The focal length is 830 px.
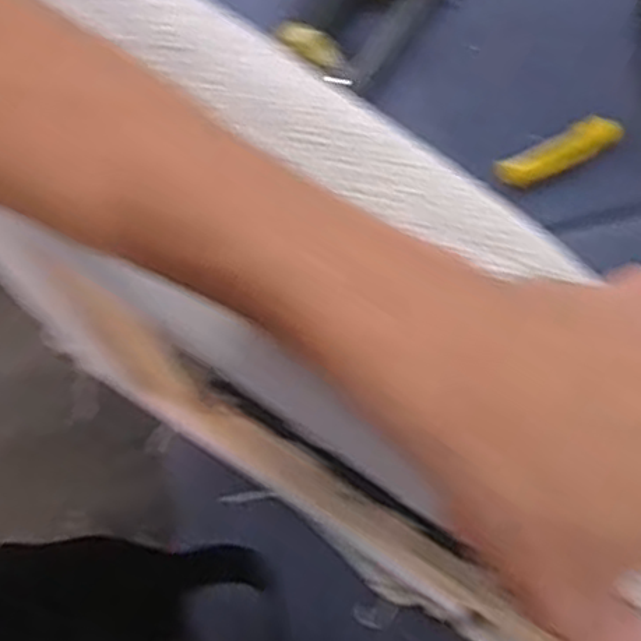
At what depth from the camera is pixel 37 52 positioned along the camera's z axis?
0.203 metres

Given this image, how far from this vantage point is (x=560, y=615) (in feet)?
0.739

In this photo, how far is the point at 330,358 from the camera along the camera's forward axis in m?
0.202

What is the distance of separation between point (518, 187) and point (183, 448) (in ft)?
1.262

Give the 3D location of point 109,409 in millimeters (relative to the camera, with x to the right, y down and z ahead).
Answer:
(-358, 143, 1516)

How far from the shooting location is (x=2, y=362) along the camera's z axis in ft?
5.829

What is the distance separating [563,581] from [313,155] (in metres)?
0.136

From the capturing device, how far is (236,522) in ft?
2.477

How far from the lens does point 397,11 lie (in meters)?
0.818

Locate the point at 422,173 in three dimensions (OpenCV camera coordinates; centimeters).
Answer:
(3.3, -4.7, 26.0)

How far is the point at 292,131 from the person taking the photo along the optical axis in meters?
0.259

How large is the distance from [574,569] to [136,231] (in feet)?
0.446

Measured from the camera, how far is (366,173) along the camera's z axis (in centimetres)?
25.7

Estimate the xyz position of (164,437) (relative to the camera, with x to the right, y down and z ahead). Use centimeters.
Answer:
(-13.4, 9.7, 77.0)

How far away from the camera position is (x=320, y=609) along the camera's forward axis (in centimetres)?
73.4
